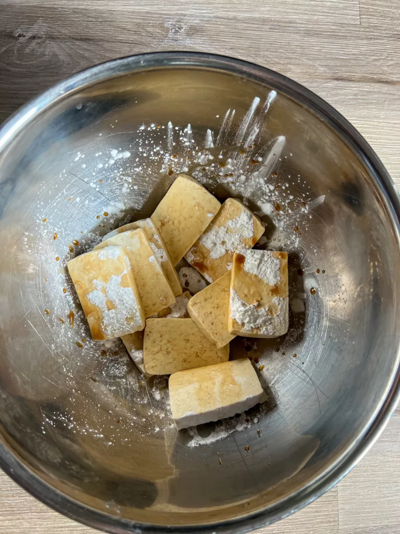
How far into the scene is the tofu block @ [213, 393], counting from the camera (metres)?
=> 0.376 metres
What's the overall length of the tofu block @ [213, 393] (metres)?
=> 0.062 metres
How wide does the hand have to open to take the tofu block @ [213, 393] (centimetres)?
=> 3.6 centimetres
